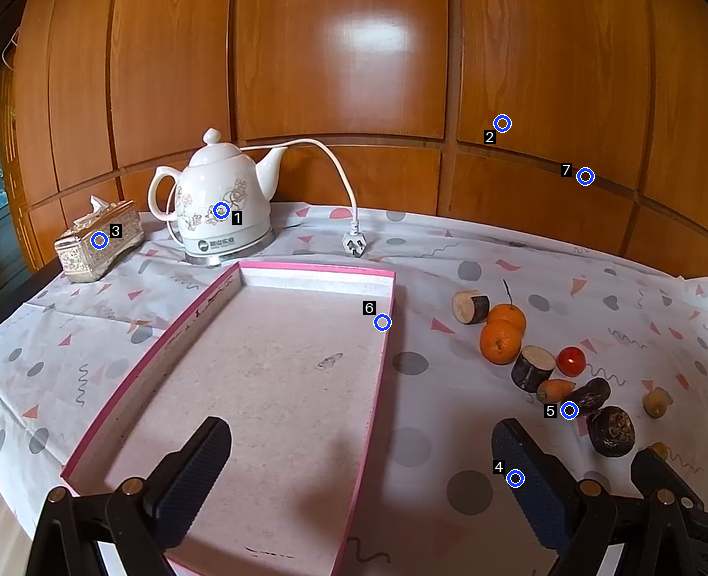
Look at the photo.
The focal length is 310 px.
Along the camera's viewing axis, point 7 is 0.42 meters out.
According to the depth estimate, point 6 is 0.29 meters from the camera.
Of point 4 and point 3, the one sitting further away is point 3.
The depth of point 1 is 0.39 meters.
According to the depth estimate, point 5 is 0.19 meters from the camera.
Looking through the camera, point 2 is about 0.41 meters away.
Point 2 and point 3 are 0.71 meters apart.
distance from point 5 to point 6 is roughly 0.19 meters
